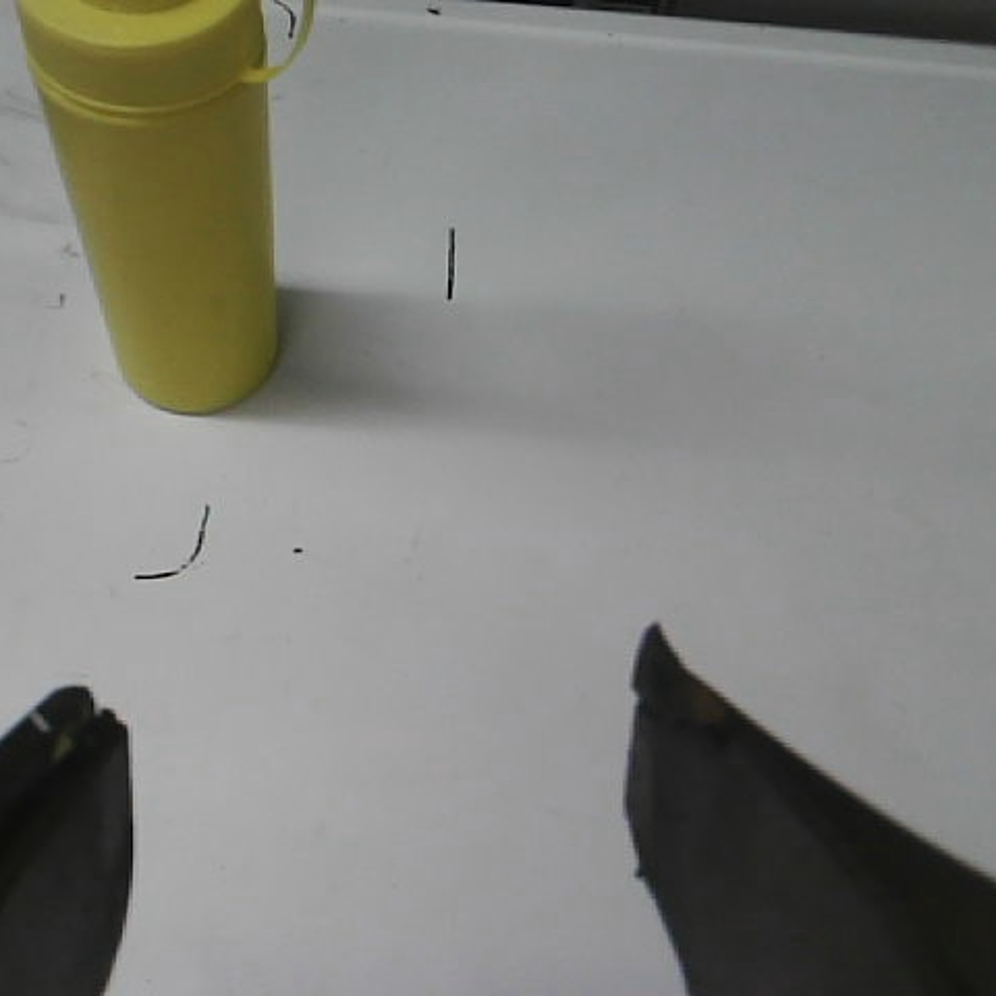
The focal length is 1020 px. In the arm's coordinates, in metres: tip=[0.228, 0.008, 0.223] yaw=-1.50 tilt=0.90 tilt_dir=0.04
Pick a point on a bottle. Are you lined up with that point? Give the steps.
Bottle: at (154, 84)
Spot straight below the gripper: (351, 960)
Offset right in the picture ≈ -0.048 m
Offset up in the picture ≈ 0.179 m
Picture right, in the arm's axes = (cos(yaw), sin(yaw)) = (cos(-1.50), sin(-1.50)) = (0.071, -0.997)
Picture up, in the arm's axes = (-sin(yaw), cos(yaw)) = (0.997, 0.071)
Move = offset right × picture right + offset up × picture up = -0.048 × (0.071, -0.997) + 0.179 × (0.997, 0.071) = (0.175, 0.061) m
Goal = tip + move = (0.228, 0.008) + (0.175, 0.061) = (0.403, 0.069) m
Distance to move = √(0.175² + 0.061²) = 0.185 m
Lined up (within 0.02 m)? 0.185 ≥ 0.02, so no
